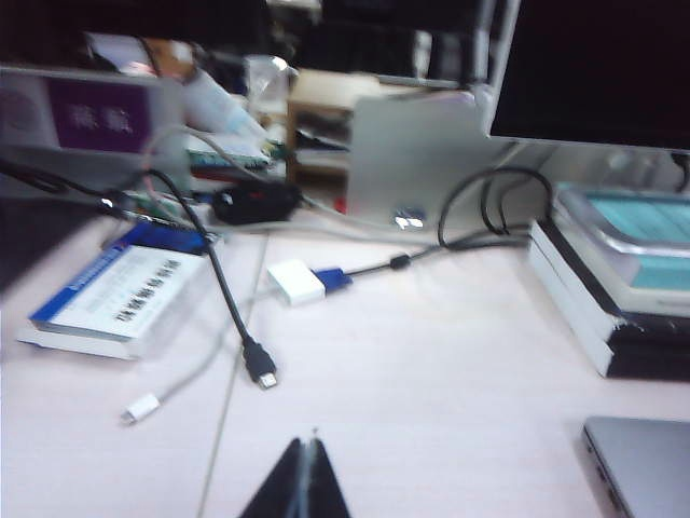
Of pixel (370, 295) and pixel (488, 59), the one in front from the camera's view is pixel (370, 295).
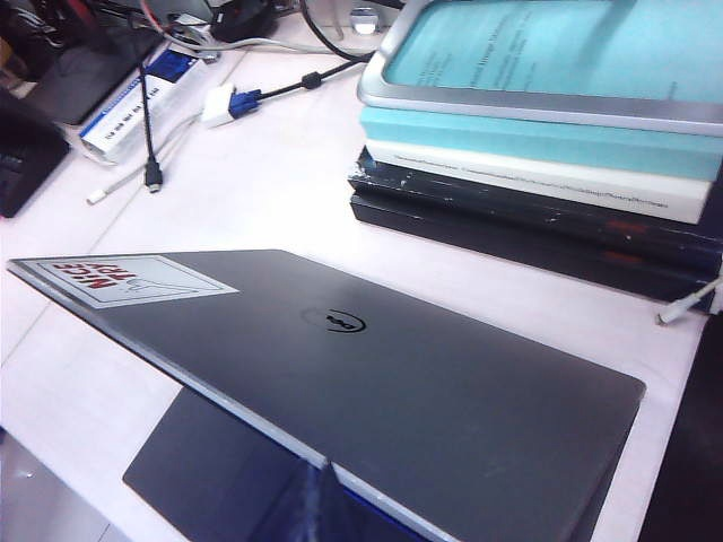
Of pixel (120, 129) and the round logo at (337, 322), the one in front from the camera's view is the round logo at (337, 322).
